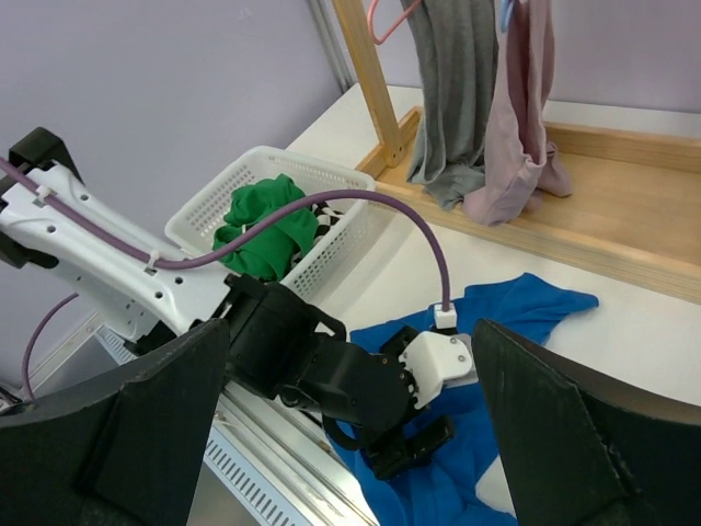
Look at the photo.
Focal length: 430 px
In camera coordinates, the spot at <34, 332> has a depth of 0.773 meters.
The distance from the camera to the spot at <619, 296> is 0.544 meters.
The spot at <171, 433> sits 0.101 meters from the camera.
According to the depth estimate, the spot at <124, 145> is 0.813 meters from the camera.
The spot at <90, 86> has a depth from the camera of 0.739 meters.
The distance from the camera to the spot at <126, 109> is 0.794 meters.
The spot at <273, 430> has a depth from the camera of 0.582 meters.
